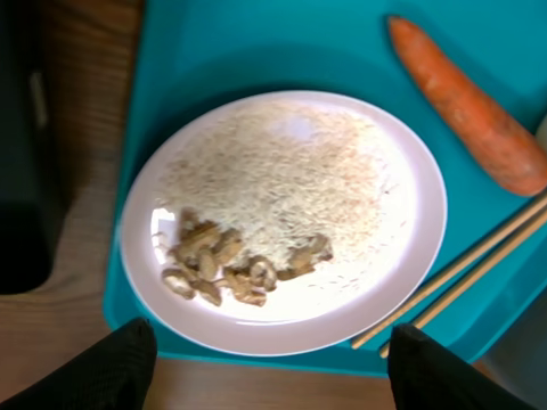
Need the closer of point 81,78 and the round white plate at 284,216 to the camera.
point 81,78

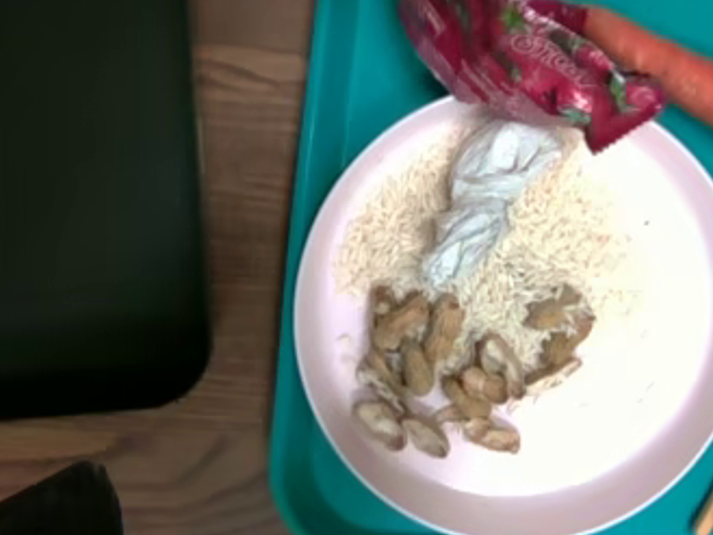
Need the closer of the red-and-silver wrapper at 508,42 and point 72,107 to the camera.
the red-and-silver wrapper at 508,42

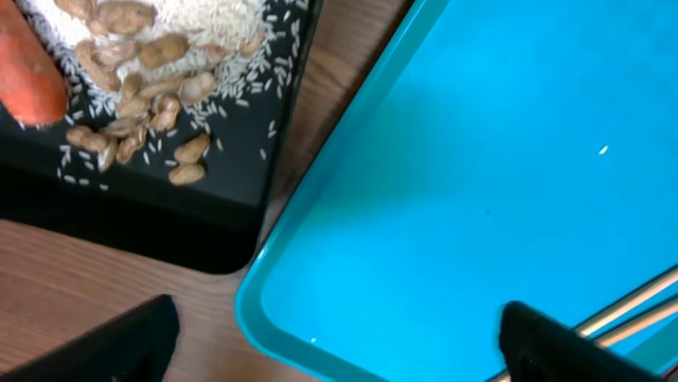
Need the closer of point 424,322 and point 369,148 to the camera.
point 369,148

